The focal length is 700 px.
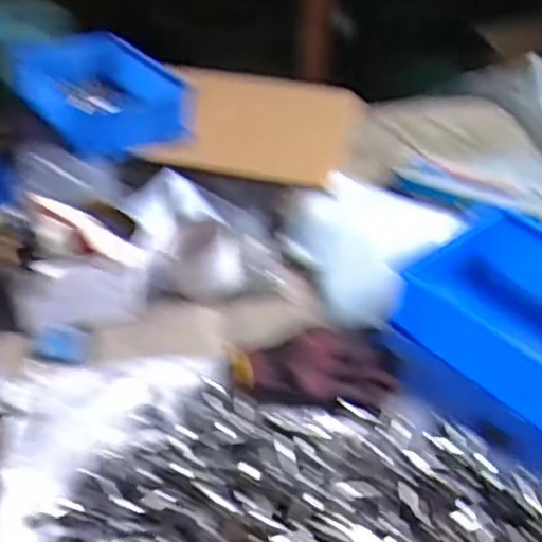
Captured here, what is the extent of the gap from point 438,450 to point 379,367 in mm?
103

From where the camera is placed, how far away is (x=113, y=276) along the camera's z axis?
77.9 cm

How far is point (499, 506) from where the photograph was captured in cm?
57.8

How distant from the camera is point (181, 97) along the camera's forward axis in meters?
1.003

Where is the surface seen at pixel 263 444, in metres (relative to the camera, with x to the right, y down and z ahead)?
(-0.007, 0.147, 0.590)

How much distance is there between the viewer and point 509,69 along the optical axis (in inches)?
54.92

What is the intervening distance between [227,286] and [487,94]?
84.0 centimetres

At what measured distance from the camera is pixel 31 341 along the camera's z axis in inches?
29.50

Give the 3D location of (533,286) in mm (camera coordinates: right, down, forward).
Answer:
(317, 19, 852)

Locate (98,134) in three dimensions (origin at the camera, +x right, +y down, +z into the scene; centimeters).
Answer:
(-23.8, -18.8, 97.3)

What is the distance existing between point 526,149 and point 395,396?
2.566ft

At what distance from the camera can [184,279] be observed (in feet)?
2.853

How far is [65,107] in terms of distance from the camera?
3.305 feet

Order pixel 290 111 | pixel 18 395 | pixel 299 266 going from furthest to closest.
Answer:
1. pixel 290 111
2. pixel 299 266
3. pixel 18 395

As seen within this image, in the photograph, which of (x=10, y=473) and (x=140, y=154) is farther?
(x=140, y=154)

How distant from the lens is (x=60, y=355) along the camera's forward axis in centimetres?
75.7

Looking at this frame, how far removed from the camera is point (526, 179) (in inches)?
45.14

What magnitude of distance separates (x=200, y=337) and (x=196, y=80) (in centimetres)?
87.4

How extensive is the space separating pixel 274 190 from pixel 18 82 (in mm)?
411

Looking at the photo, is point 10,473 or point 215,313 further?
point 215,313

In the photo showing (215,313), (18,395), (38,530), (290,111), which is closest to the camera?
(38,530)

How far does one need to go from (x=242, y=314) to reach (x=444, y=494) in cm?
34.2

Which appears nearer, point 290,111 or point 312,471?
point 312,471
